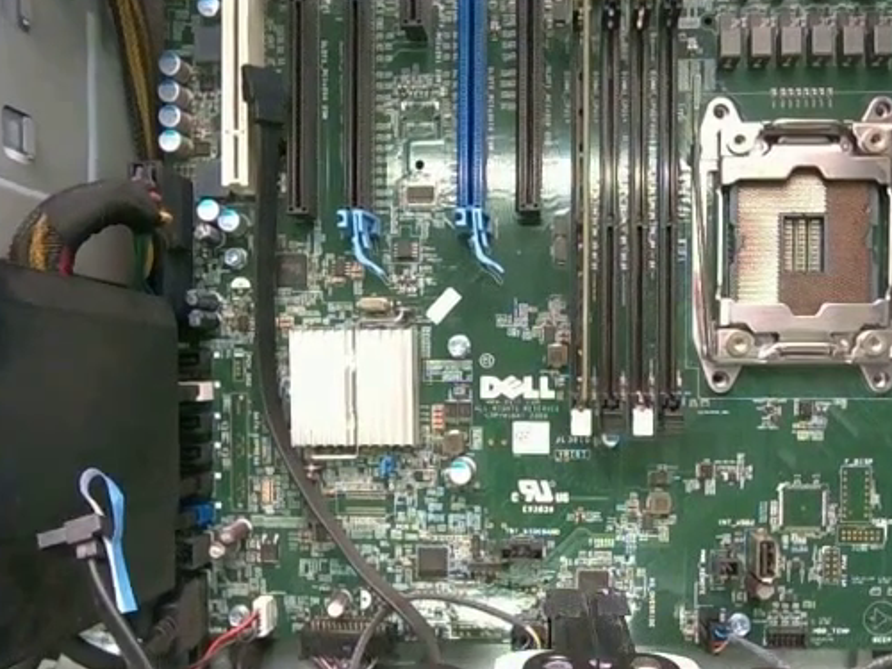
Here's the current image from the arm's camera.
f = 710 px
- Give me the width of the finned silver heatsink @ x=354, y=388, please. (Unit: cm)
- I'd estimate 4.6 centimetres.
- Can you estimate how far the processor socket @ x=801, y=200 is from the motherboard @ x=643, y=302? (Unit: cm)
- ~6.6 centimetres
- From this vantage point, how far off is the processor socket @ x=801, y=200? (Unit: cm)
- 24.6 centimetres from the camera.
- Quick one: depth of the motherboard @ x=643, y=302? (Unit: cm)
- Close to 25.0 centimetres.
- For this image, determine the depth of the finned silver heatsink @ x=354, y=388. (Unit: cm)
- 25.1 centimetres.
